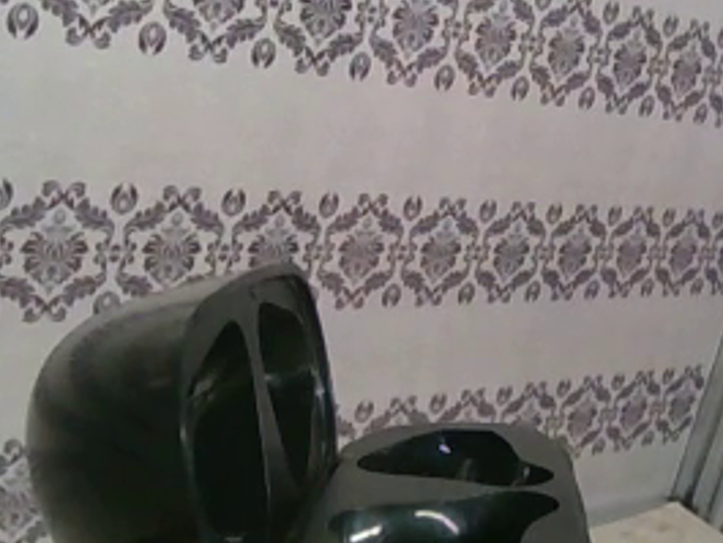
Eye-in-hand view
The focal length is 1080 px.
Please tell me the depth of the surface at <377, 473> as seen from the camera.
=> 8.7 centimetres
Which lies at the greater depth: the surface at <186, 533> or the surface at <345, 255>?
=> the surface at <345, 255>
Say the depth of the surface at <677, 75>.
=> 71.4 centimetres
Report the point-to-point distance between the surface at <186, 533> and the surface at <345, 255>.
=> 54.6 centimetres
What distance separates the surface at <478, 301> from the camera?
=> 68.8 centimetres
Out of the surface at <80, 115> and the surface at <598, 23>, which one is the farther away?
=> the surface at <598, 23>
